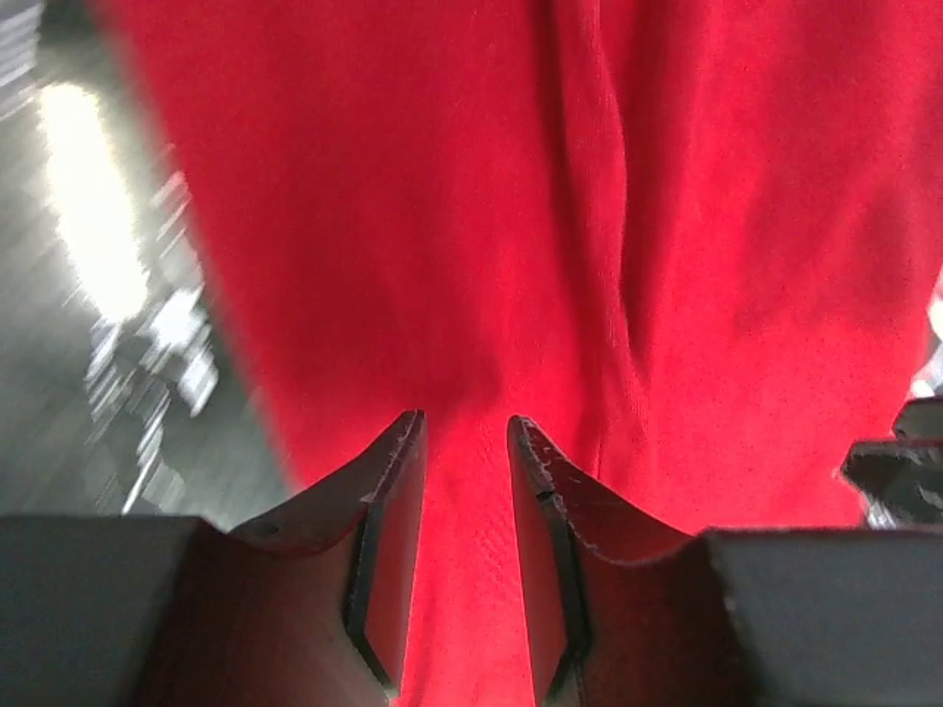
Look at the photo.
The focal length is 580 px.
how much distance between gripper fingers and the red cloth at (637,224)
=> ~7.1 centimeters.
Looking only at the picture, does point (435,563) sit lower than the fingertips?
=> Yes.
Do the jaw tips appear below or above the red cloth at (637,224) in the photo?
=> Below.
